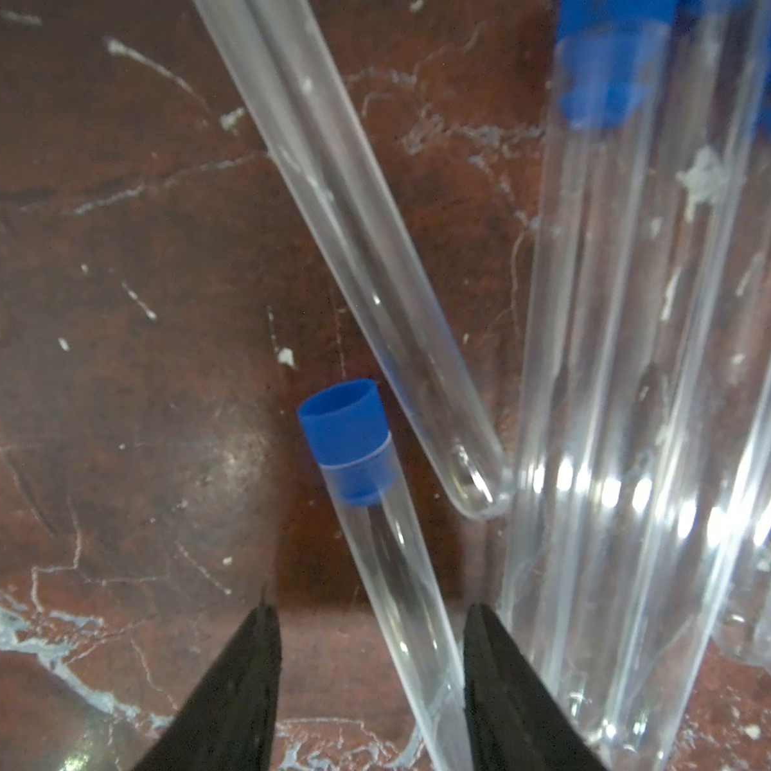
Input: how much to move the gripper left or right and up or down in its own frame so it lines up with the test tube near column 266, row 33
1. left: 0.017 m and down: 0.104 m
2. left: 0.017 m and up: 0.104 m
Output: 2
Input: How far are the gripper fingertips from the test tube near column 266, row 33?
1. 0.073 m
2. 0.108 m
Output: 2
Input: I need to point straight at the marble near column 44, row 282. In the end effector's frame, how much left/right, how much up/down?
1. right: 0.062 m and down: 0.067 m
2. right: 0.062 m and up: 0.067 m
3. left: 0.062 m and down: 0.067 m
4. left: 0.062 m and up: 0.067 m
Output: 4
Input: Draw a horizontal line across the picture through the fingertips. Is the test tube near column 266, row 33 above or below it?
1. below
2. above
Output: 2
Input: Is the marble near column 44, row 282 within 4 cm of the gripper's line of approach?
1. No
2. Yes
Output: 1
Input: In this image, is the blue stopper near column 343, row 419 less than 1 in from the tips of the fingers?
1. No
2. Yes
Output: 1
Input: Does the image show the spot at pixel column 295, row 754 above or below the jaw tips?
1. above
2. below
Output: 2
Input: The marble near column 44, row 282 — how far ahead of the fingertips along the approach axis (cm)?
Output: 1.9 cm
